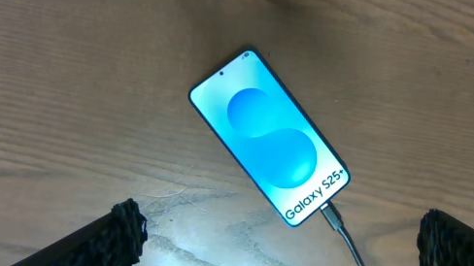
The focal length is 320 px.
<question>whats the distance gripper tips -> the phone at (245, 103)
Measure in cm.</question>
<answer>~19.7 cm</answer>
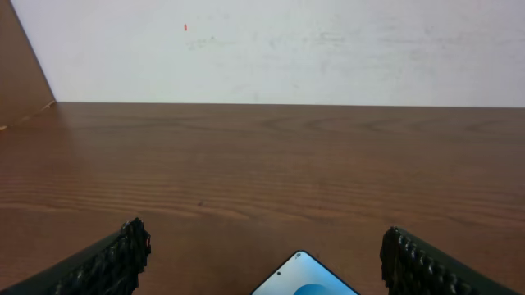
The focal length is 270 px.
<question>whats the distance gripper tips -> the phone
Measure in cm.</question>
<answer>~17.8 cm</answer>
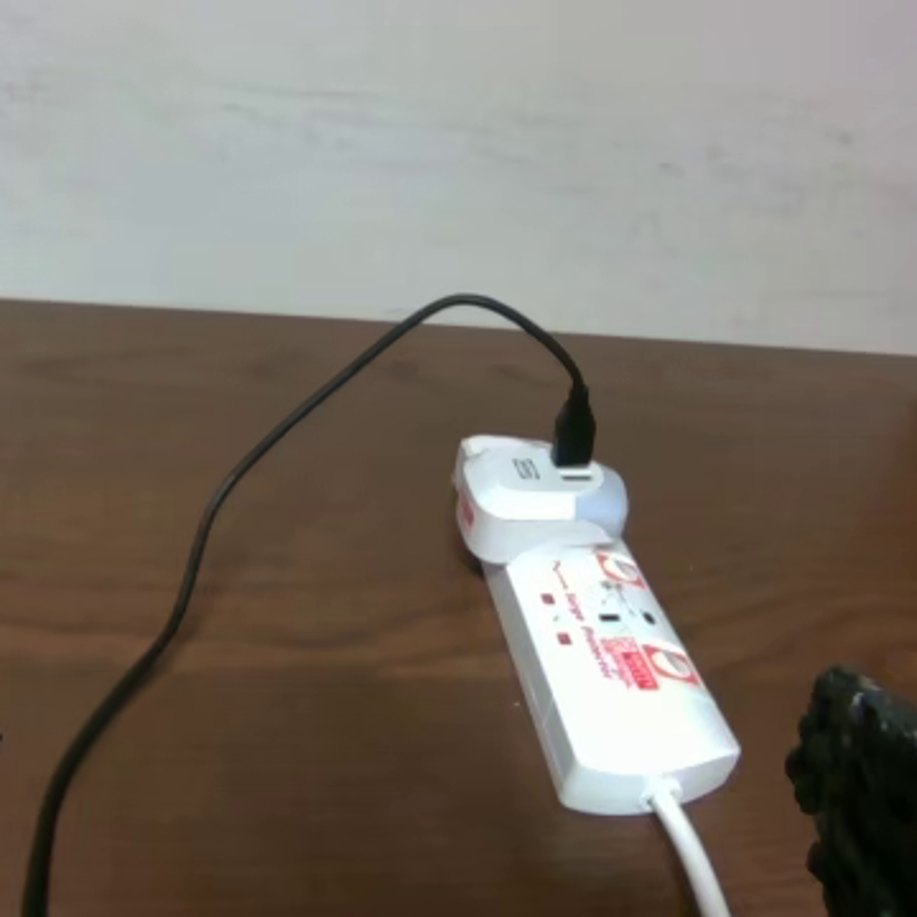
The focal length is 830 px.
<question>whats the distance gripper tips -> the white adapter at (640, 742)
Measure in cm.</question>
<answer>~21.1 cm</answer>
